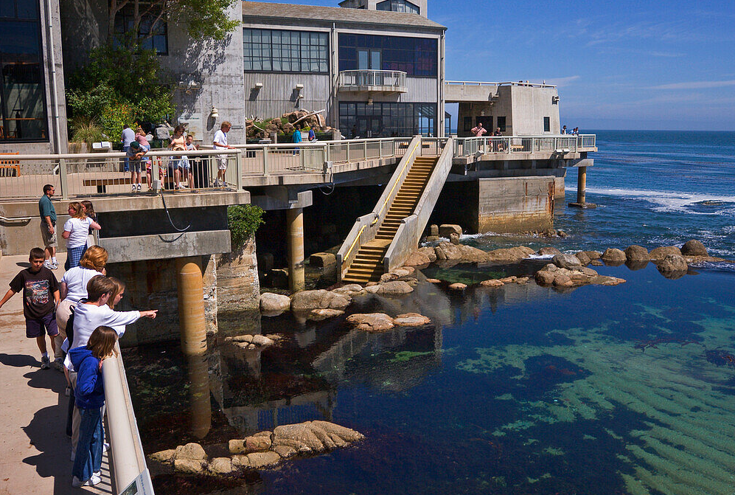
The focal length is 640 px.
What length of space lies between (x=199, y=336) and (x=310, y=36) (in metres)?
24.5

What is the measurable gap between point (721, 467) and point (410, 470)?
5.61 meters

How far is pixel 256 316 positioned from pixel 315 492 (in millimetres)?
10170

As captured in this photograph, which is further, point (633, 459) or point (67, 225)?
point (633, 459)

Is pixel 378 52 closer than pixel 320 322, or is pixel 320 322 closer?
pixel 320 322

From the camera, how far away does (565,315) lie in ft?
67.4

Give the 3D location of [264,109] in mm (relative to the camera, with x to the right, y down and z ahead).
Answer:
(-5703, -7626, 35663)

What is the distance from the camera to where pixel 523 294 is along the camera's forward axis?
2320cm

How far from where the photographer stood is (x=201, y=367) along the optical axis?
51.8 ft

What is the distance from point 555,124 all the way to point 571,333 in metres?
35.2

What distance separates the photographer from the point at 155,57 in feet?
91.2

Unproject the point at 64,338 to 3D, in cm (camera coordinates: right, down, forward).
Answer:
(-355, 106, 762)

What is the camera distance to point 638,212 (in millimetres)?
48034

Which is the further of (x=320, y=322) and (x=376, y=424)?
(x=320, y=322)

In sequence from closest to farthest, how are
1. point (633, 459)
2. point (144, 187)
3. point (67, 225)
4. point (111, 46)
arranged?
1. point (67, 225)
2. point (633, 459)
3. point (144, 187)
4. point (111, 46)

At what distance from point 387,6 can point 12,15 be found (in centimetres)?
2936

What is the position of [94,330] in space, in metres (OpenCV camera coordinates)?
(-2.44, 0.74, 5.81)

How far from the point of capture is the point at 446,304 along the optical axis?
71.5 feet

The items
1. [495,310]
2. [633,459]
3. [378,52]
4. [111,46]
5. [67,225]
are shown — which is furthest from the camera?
[378,52]

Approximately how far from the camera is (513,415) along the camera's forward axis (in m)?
13.4

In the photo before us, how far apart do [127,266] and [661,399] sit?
1293 centimetres

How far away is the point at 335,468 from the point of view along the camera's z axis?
11.2m

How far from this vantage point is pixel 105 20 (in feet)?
87.8
